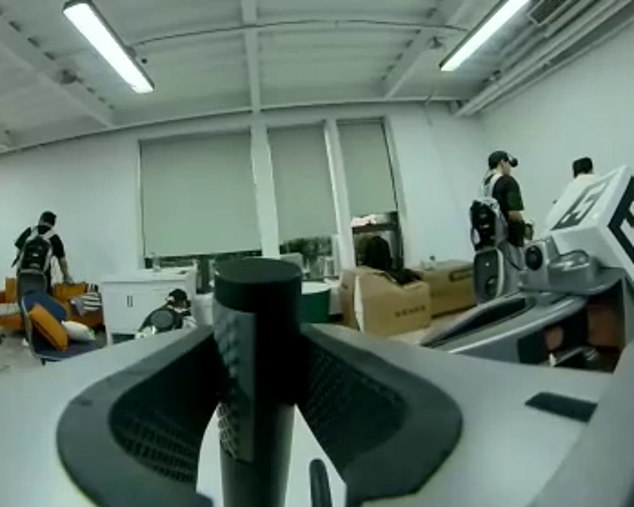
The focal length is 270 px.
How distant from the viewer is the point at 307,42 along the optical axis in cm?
205.4

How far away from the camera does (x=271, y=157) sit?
3.235m

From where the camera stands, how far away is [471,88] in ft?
10.849

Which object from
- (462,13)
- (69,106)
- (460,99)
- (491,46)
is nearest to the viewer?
(462,13)

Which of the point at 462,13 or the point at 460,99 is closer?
the point at 462,13

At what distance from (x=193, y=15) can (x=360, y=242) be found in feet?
10.158

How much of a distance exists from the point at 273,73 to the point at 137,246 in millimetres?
2608

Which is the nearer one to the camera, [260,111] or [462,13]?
[462,13]

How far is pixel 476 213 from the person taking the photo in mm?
2355

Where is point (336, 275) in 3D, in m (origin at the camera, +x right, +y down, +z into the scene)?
(0.255, 0.278, 3.587)

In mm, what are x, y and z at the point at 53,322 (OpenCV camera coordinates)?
(-1690, 569, 1327)

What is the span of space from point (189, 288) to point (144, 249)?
2.898 ft

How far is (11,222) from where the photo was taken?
2363 millimetres

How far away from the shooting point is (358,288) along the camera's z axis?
8.847 feet

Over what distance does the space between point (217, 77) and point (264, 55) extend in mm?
605

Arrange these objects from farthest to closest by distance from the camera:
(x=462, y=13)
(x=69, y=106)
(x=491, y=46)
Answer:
(x=491, y=46) > (x=69, y=106) > (x=462, y=13)

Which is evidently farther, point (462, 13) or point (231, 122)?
point (231, 122)

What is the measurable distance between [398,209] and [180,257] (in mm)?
2857

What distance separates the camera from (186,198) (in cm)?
304.1

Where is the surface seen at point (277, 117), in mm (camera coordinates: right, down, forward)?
(-452, -1690, 3104)

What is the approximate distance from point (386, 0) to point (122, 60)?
213.3cm

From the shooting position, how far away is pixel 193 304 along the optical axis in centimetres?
298.3

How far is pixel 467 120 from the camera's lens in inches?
142.79
